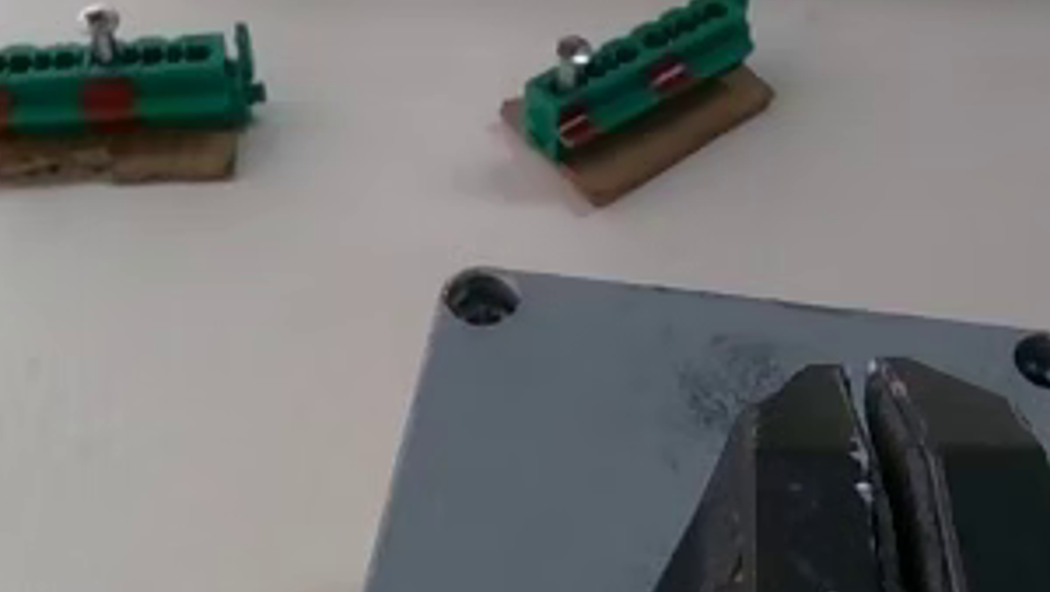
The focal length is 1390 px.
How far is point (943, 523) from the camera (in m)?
0.07
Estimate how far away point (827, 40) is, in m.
0.27
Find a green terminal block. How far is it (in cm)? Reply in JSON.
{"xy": [600, 89], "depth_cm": 23.2}
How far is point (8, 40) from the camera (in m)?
0.25
